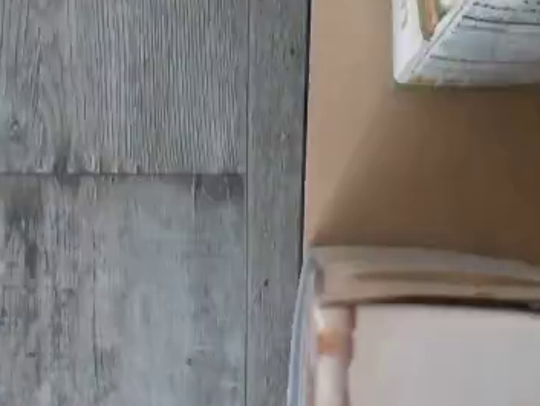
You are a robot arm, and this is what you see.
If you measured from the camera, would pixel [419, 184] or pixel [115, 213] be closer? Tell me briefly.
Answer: Pixel [419, 184].
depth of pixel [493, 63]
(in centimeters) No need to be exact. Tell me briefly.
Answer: Close to 26 centimeters.
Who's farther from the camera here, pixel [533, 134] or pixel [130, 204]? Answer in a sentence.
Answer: Pixel [130, 204] is the more distant one.
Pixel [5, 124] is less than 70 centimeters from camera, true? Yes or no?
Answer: Yes
